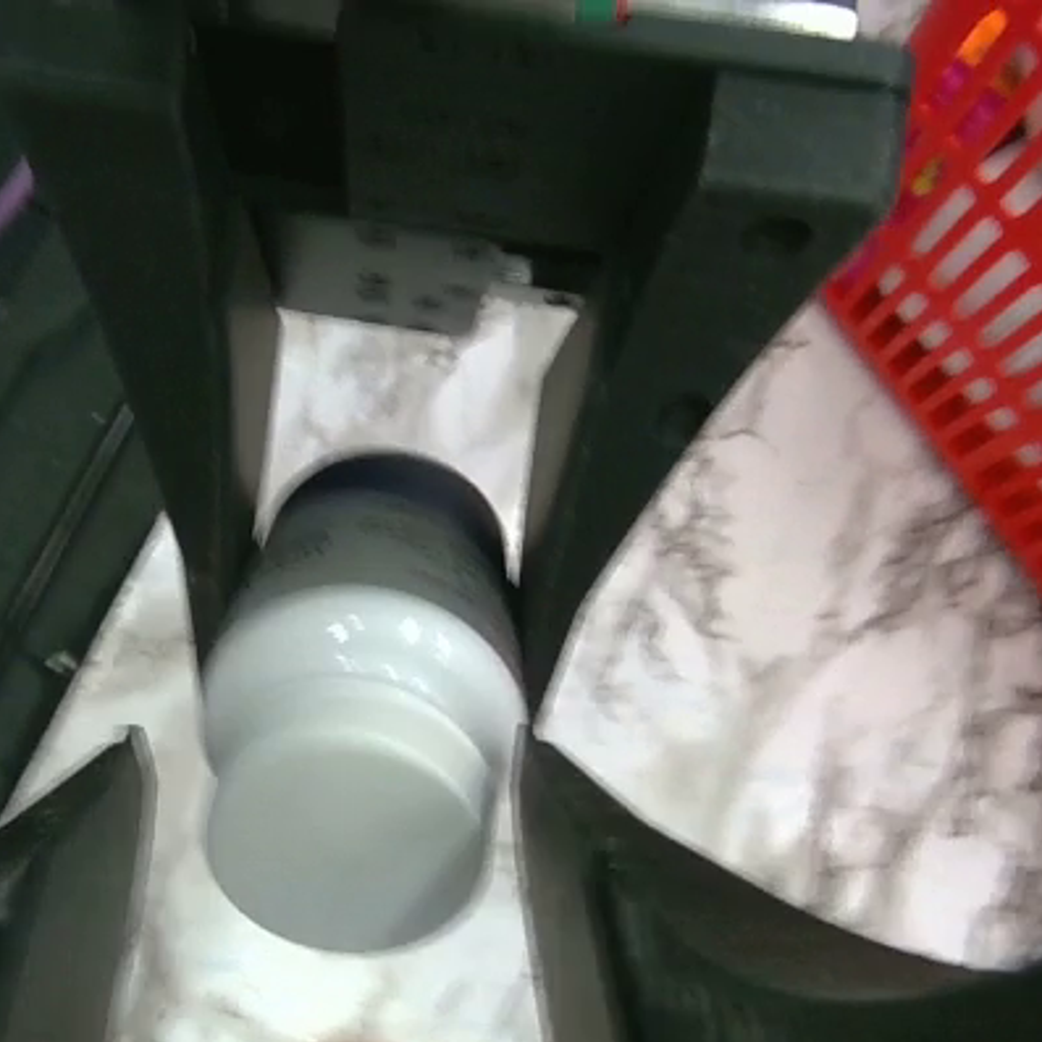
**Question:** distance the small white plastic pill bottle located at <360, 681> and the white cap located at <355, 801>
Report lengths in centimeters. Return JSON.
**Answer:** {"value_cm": 1.7}

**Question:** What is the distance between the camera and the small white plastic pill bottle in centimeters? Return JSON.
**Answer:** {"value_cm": 14.2}

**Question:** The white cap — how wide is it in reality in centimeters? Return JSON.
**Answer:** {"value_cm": 3.6}

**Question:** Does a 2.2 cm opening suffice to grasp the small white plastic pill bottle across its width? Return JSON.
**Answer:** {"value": false}

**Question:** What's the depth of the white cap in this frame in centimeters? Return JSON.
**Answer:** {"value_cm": 13.6}

